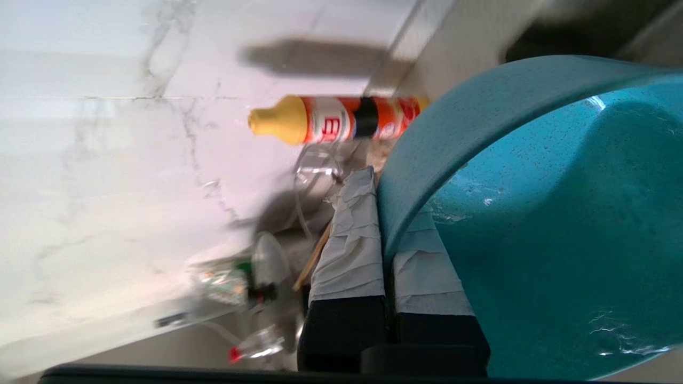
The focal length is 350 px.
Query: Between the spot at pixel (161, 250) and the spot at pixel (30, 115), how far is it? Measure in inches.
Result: 17.1 in
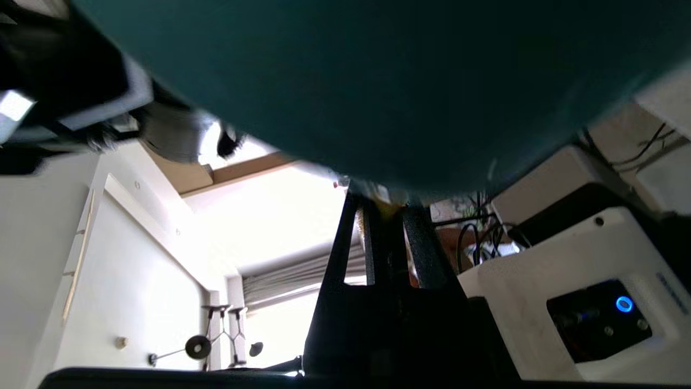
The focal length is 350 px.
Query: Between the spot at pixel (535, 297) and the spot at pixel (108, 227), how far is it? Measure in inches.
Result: 120.2 in
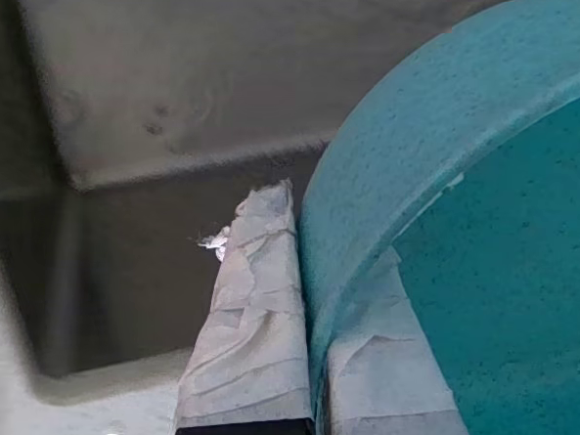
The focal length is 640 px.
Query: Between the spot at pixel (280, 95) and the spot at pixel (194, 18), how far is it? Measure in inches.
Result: 3.3 in
